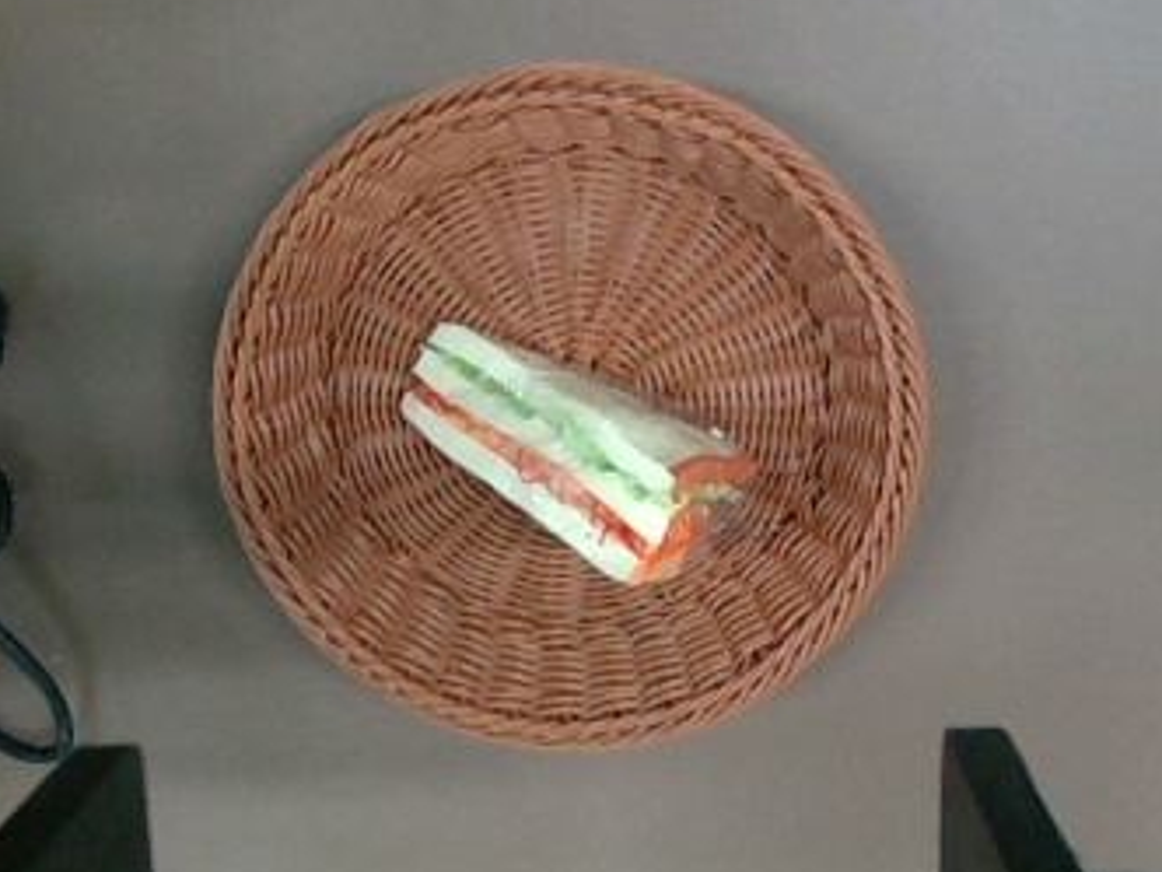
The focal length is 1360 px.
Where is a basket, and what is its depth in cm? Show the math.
Pixel: (355, 285)
Opposite edges: (215, 406), (925, 406)
Size in the image = 925 − 215 = 710 px
Real size ≈ 29.5 cm
Distance = focal length × real size ÷ size in the image = 1360 × 29.5 ÷ 710 = 56.5 cm
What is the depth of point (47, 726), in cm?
63.2
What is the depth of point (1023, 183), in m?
0.603
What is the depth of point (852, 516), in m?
0.598
